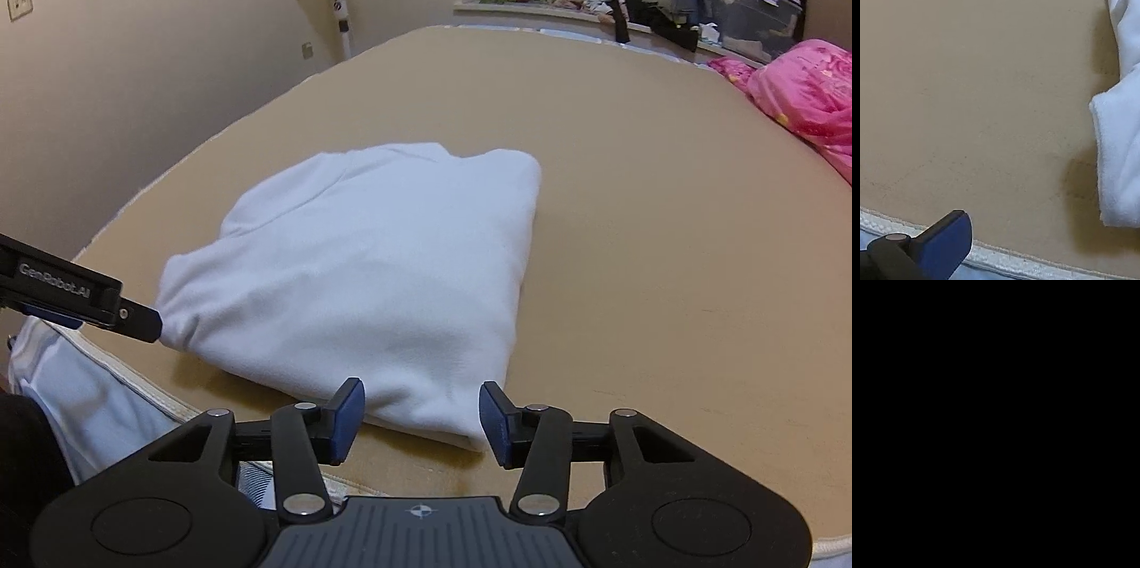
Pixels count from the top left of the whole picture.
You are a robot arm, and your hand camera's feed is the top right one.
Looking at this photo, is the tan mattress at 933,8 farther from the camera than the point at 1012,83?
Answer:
yes
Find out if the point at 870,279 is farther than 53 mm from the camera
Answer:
yes
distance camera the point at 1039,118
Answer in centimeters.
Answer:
25.8
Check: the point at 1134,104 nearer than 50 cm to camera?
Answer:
yes
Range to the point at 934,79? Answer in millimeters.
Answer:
284
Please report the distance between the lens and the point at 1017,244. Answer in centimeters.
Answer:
22.4
